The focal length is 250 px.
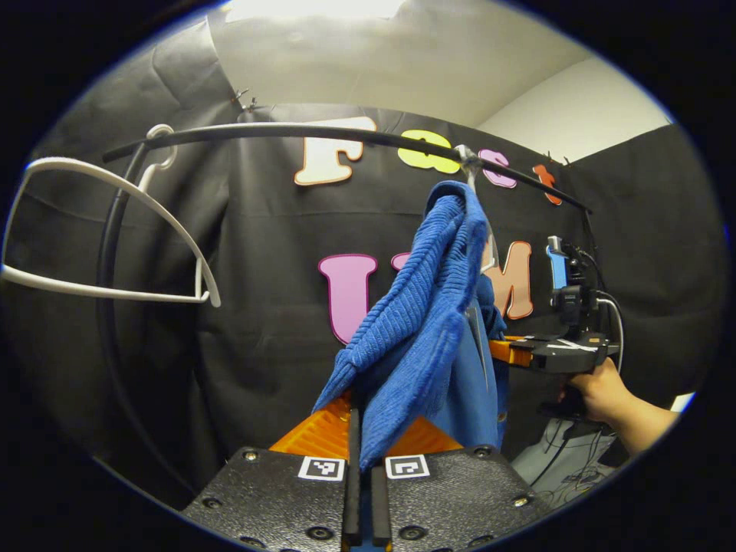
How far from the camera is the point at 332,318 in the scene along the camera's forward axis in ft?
1.908

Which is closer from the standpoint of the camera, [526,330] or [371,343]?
[371,343]

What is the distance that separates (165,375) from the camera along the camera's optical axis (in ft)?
1.040

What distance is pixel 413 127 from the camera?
2.425 feet

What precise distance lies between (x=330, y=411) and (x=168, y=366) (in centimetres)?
45.4

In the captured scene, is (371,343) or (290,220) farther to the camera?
(290,220)

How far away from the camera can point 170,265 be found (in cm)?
36.1

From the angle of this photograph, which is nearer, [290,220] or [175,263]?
[175,263]

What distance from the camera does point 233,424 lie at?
430 millimetres

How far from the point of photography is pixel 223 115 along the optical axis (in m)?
0.504

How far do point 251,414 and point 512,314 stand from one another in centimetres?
80.2

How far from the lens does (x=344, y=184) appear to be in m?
0.635

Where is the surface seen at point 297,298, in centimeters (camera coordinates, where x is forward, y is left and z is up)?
(57.0, 16.9, -6.2)

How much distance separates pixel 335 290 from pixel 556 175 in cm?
138.4

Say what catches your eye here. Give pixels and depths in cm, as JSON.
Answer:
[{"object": "black curved rail", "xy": [272, 133], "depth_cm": 17.7}]

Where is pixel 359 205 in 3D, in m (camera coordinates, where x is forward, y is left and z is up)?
(0.636, 0.023, 0.215)

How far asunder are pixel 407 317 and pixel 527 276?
0.776 m

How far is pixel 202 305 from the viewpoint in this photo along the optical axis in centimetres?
47.6
